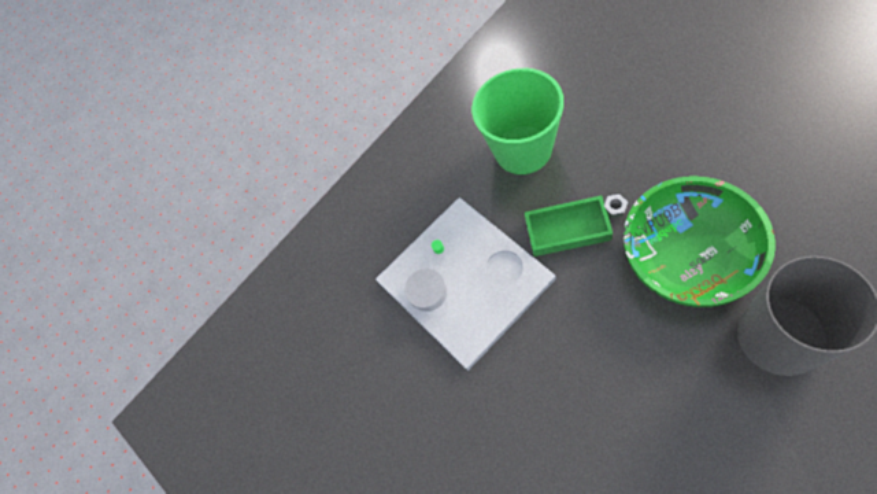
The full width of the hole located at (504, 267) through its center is 37 millimetres.
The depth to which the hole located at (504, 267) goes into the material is 5 millimetres.
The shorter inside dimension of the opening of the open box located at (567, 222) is 35 millimetres.
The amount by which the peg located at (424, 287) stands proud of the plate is 14 millimetres.
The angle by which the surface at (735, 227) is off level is 41°.
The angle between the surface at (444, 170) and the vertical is 90°.
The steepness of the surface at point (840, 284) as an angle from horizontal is 89°.
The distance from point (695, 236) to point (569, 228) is 116 millimetres.
